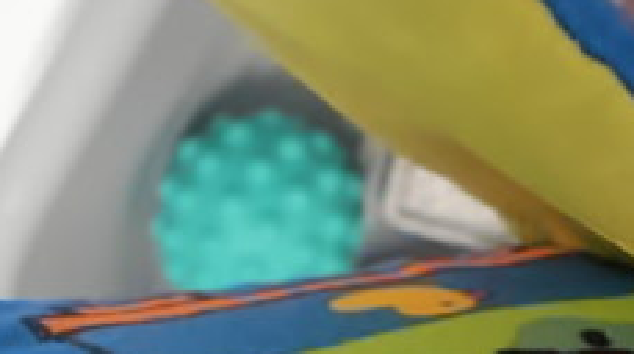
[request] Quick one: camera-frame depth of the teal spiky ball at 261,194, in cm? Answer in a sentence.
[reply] That's 42 cm.
